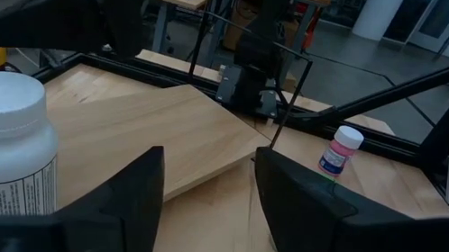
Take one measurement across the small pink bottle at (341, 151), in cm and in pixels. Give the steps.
Actual size ≈ 3.8 cm
Endpoints: (330, 144), (351, 158)
Size in the image = √((351 − 330)² + (158 − 144)²) = 25 px
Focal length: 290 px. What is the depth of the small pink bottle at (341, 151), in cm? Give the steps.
Depth = focal length × actual size / size in the image = 290 × 3.8 / 25 = 44.1 cm
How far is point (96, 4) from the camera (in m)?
0.17
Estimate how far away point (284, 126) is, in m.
0.58
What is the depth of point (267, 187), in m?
0.09
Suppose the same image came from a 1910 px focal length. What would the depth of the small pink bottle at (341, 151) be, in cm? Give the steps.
Depth = focal length × actual size / size in the image = 1910 × 3.8 / 25 = 290.3 cm
